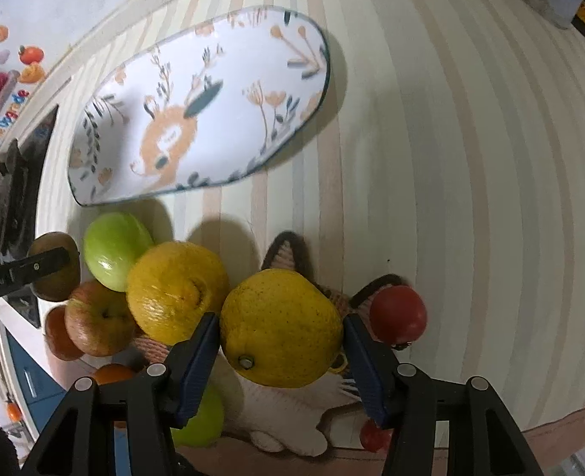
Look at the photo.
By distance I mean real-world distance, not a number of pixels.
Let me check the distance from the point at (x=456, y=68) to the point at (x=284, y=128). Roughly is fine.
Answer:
Around 14 centimetres, point to point.
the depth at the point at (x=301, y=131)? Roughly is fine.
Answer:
That's 16 centimetres.
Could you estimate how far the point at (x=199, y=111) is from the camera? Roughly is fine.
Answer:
18 centimetres.
